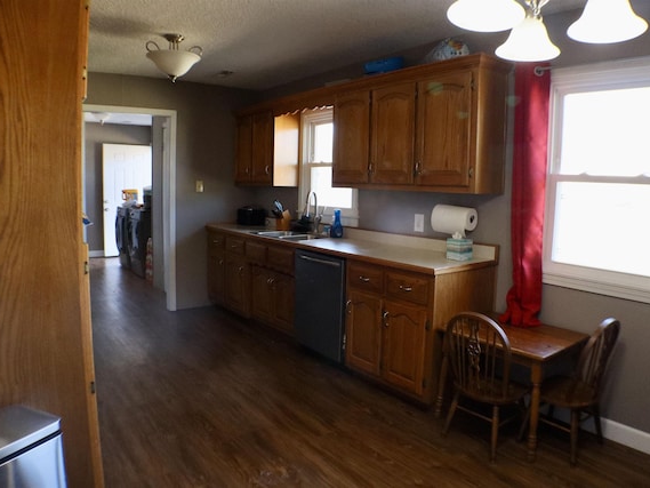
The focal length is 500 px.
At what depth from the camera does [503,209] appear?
306cm

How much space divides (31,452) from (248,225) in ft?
12.7

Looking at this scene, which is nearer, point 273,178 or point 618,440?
point 618,440

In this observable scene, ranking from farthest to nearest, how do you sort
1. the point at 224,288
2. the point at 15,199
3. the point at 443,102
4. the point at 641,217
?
the point at 224,288 > the point at 443,102 > the point at 641,217 > the point at 15,199

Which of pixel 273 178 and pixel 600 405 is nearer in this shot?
pixel 600 405

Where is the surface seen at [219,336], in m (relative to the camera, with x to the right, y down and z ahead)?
(-0.90, 0.80, 4.33)

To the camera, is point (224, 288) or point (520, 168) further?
point (224, 288)

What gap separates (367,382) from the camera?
336 cm

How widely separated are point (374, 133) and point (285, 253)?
118 centimetres

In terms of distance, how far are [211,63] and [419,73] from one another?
1967 mm

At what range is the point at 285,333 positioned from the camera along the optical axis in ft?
13.4

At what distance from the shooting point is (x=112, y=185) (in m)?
8.34

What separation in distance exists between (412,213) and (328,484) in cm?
199

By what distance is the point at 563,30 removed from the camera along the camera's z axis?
2725 millimetres

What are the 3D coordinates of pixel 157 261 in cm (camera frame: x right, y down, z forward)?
(-207, 21, 624)

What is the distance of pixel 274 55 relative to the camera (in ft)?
13.0

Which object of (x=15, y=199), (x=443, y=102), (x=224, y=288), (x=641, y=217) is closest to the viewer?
(x=15, y=199)

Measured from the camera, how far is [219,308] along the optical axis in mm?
5255

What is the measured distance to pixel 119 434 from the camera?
8.70ft

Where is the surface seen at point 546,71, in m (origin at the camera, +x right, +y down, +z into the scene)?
(1.23, -0.96, 2.77)

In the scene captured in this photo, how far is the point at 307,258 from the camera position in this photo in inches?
144

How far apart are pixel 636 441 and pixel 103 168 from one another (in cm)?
803

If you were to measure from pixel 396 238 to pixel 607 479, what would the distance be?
78.1 inches
